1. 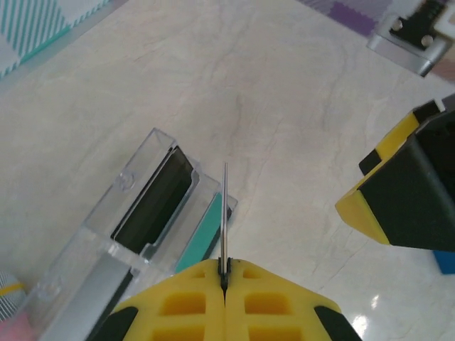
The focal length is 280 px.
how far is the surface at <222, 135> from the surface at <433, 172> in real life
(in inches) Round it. 10
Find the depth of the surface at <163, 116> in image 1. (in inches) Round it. 14
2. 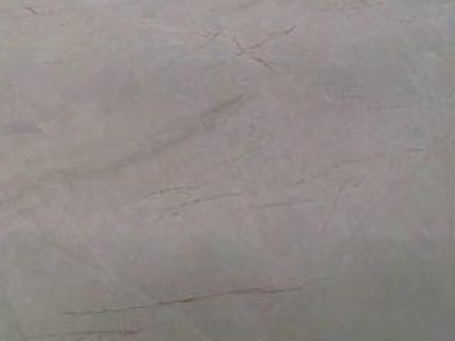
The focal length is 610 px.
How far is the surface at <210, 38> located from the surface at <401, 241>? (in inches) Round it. 4
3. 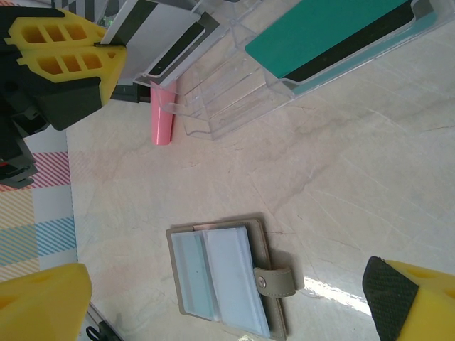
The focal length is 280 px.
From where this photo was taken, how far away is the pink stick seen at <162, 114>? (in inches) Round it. 12
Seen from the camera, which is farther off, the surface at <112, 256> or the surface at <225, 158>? surface at <112, 256>
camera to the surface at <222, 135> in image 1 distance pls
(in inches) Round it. 14
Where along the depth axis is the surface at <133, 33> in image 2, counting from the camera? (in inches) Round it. 9
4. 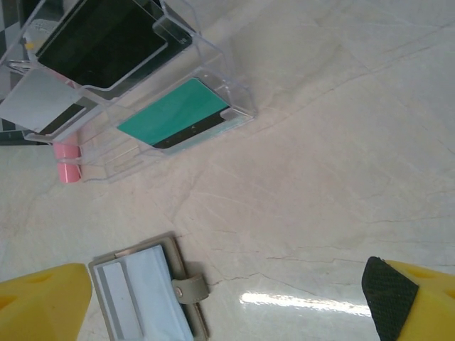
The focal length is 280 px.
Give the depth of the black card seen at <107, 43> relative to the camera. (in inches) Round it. 7
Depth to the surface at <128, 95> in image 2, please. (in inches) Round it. 8
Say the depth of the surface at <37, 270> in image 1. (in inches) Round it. 11
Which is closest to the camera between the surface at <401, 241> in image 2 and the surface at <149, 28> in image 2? surface at <401, 241> in image 2
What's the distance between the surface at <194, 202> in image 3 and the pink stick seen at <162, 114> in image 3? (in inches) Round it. 4
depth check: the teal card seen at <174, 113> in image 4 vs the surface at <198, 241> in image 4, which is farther surface at <198, 241> in image 4
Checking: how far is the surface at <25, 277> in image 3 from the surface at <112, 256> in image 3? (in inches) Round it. 19
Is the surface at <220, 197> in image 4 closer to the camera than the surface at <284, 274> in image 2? No
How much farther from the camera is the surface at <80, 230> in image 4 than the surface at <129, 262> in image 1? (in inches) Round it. 5
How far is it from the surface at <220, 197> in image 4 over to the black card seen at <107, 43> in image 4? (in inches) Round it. 5
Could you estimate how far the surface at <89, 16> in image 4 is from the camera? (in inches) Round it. 6
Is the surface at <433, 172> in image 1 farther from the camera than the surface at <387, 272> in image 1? No
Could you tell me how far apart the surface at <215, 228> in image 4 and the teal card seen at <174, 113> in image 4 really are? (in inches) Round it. 4
